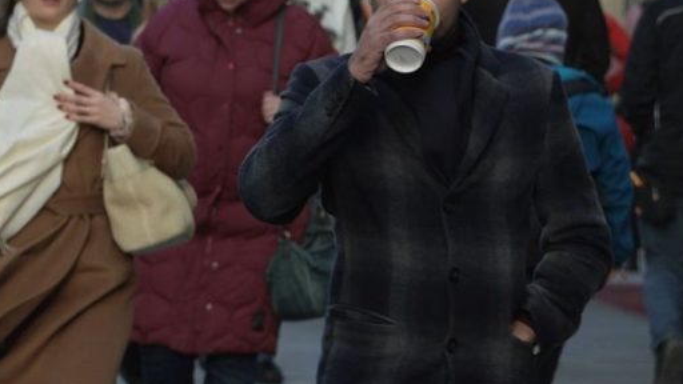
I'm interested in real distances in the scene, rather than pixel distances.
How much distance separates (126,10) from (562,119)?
41.4 feet

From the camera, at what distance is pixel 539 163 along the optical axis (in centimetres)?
943

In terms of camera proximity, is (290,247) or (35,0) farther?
(290,247)

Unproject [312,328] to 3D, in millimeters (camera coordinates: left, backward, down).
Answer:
(145, -27747, 693)

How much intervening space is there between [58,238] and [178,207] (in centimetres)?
40

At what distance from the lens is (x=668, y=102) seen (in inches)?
830

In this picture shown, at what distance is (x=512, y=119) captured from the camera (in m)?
9.32

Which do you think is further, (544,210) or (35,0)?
(35,0)

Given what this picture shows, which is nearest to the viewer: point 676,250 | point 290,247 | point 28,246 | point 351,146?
point 351,146

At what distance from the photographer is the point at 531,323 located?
30.4 ft

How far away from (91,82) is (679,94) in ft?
25.4

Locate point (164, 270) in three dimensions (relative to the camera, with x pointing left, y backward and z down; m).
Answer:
(0.52, -16.07, 0.23)

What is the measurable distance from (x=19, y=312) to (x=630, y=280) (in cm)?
2073

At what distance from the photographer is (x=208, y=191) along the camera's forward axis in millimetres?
16037

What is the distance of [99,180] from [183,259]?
107 inches

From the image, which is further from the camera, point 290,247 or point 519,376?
point 290,247

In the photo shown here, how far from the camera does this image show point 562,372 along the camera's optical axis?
78.8ft

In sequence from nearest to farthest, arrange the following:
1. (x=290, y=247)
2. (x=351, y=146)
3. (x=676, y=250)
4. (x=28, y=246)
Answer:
(x=351, y=146), (x=28, y=246), (x=290, y=247), (x=676, y=250)

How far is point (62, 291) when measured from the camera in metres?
13.2

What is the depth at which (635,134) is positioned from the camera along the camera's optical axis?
863 inches

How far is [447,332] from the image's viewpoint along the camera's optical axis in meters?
9.14

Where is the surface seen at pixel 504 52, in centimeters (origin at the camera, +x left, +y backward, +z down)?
(-29, -959, -24)

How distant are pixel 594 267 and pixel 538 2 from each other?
262 inches
